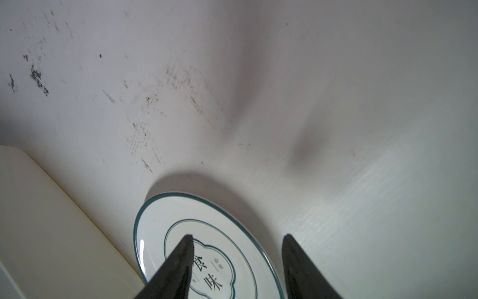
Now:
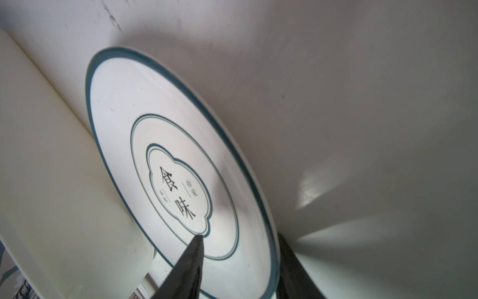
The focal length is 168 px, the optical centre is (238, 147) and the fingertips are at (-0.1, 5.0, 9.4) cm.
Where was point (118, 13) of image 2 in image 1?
[152, 165]
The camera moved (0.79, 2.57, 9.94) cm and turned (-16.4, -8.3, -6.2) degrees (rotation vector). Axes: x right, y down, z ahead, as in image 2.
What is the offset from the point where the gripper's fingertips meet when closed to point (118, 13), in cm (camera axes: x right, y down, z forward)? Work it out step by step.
Match in image 1: (152, 165)
Lens distortion: small, but non-square pixels can throw off triangulation
Depth by eye ≈ 9.2 cm
Right of the camera ≈ -6.6 cm
Down from the camera ≈ -6.9 cm
From the fingertips = (right, down, depth) − fingertips = (-6.6, -6.9, 9.2) − (-0.1, 5.0, 9.4) = (-6.5, -11.9, -0.2) cm
Between the fingers? no
